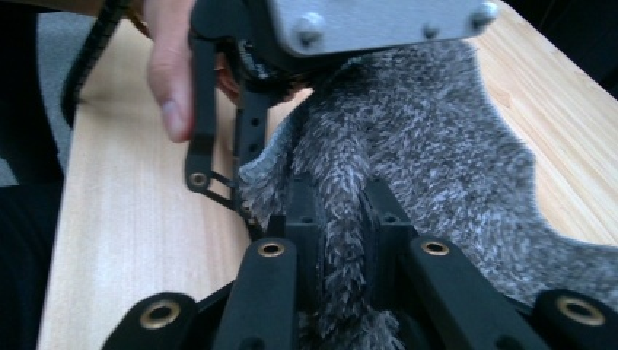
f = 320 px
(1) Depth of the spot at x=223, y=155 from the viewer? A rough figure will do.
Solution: 23 cm
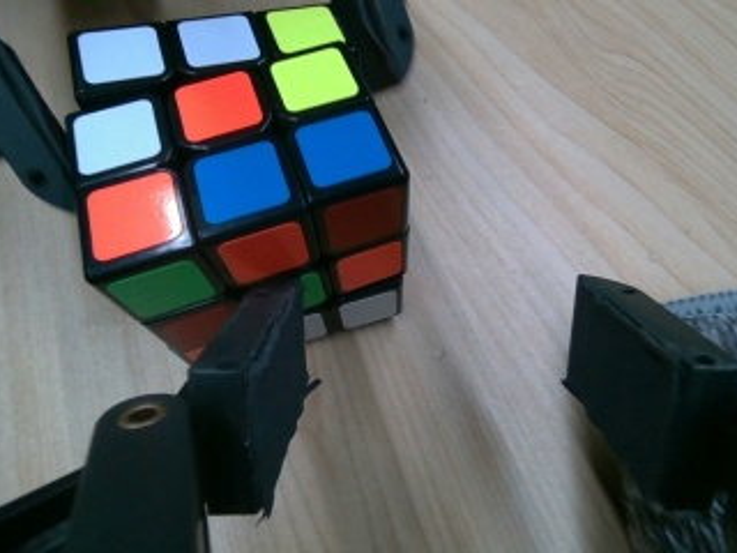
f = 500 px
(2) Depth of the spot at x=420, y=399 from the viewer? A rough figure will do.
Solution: 13 cm
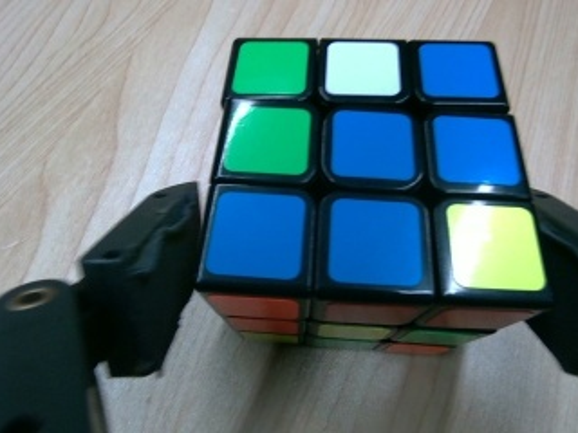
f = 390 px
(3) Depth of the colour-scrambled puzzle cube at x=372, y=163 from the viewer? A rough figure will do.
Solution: 7 cm
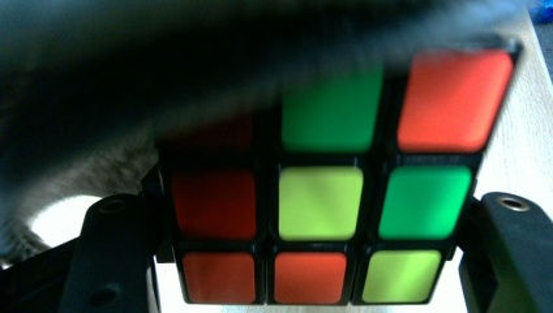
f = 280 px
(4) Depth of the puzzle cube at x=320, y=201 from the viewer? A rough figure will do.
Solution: 7 cm
